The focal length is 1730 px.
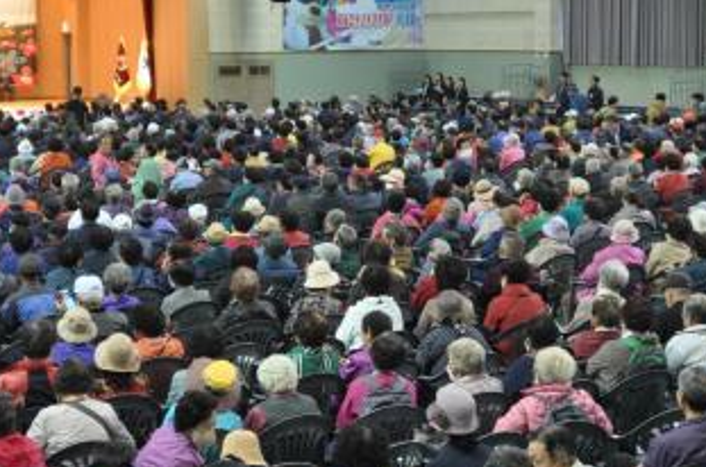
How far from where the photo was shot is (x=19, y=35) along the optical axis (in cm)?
4188

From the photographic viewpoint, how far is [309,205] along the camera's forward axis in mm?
15586

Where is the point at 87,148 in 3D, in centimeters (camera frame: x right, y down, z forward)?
(-328, -105, 2129)

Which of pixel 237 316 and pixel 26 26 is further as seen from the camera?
pixel 26 26

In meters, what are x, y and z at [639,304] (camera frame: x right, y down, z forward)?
(1.57, 0.39, 9.55)

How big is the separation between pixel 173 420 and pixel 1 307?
409 centimetres

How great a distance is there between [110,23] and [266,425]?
108ft

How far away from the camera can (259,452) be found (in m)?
7.49

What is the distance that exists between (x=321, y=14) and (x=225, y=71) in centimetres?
236

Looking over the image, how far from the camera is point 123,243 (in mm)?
12067

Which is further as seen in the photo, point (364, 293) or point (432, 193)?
point (432, 193)

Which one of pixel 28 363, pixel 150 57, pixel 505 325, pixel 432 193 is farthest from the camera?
pixel 150 57

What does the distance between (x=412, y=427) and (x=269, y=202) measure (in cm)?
784

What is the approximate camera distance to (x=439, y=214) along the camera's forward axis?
15.0 meters

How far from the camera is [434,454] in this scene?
8.00m

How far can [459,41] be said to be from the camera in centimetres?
3727

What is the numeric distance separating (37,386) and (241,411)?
1189 millimetres

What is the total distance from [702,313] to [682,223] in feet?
11.0

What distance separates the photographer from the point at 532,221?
14.2 m

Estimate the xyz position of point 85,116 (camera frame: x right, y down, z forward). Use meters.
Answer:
(-4.33, -1.89, 27.88)

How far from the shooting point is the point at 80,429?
767 cm

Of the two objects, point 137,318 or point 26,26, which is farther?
point 26,26

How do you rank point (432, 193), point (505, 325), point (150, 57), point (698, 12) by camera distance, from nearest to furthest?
point (505, 325) < point (432, 193) < point (698, 12) < point (150, 57)
